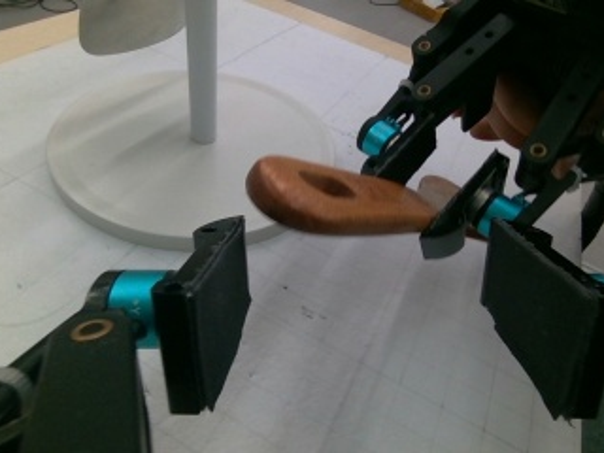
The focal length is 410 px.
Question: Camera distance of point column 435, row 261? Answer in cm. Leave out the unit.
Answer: 28

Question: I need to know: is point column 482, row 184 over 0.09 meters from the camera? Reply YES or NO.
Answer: YES

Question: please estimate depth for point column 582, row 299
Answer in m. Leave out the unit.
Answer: 0.07

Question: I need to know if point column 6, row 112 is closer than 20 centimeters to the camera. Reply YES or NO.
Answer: NO

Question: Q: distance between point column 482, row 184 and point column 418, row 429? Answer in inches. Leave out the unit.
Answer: 5

